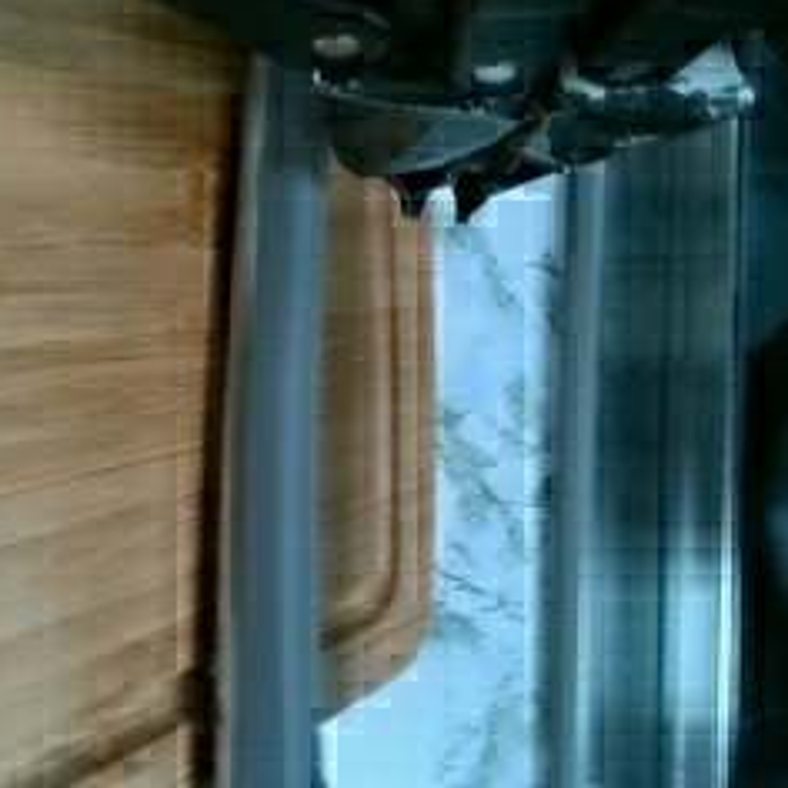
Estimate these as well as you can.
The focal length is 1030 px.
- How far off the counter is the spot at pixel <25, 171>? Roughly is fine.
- 25 mm
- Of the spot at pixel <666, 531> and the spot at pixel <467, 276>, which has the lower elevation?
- The spot at pixel <467, 276>
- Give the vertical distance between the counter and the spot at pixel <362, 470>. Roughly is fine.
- 21 mm
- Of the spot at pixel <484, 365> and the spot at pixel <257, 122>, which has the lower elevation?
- The spot at pixel <484, 365>
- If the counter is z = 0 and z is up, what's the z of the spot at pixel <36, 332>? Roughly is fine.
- 25 mm
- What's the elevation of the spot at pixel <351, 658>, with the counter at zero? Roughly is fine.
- 23 mm
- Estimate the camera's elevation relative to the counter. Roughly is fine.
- 160 mm
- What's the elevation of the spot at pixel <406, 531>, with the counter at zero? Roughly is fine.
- 22 mm
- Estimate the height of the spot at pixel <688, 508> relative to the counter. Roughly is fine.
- 39 mm
